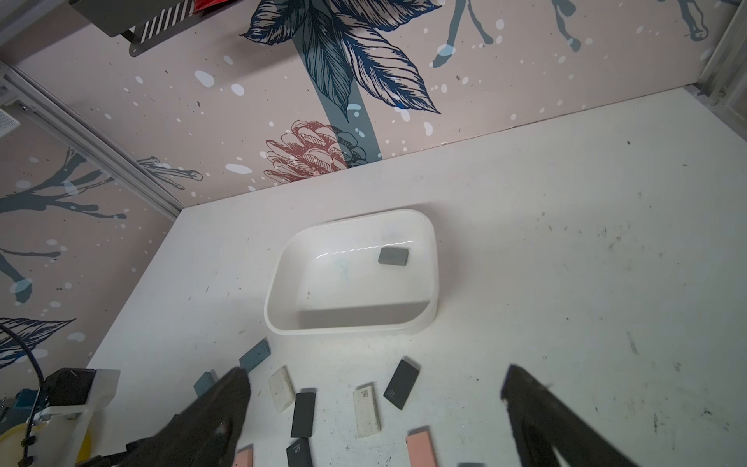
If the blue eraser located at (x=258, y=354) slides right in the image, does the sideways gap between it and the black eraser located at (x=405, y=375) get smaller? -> Yes.
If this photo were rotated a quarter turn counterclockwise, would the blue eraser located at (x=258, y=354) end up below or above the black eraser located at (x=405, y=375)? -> Below.
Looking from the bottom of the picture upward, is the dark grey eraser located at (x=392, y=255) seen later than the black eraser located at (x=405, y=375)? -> Yes.
